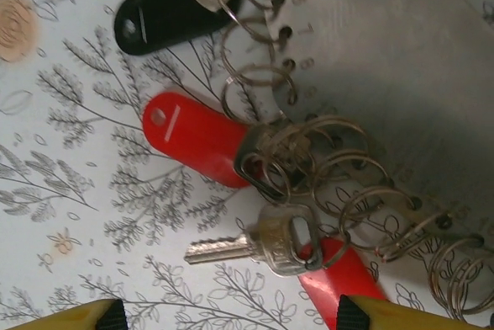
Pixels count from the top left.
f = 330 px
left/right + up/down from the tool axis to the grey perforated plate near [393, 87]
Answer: Right 1.9 inches, up 2.3 inches
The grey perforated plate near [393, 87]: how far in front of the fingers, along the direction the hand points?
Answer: Roughly 1.1 inches
